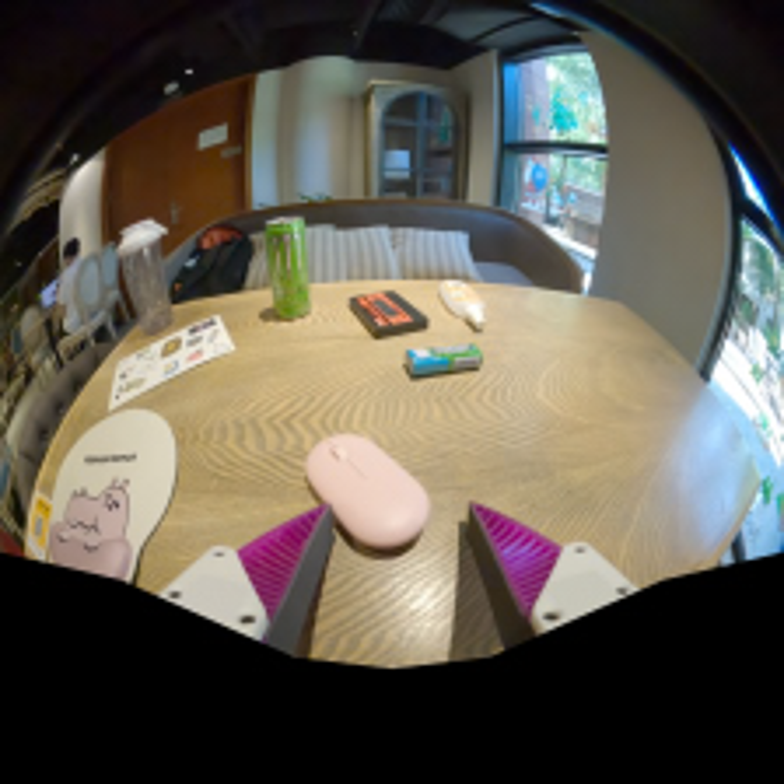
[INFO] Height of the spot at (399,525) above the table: 2.2 centimetres
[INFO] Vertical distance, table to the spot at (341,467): 1.9 centimetres
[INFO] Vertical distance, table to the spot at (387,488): 2.3 centimetres
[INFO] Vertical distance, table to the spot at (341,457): 2.0 centimetres
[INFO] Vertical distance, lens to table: 19.8 centimetres
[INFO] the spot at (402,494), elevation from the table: 2.3 centimetres
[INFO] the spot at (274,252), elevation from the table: 10.5 centimetres
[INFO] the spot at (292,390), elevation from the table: 0.0 centimetres
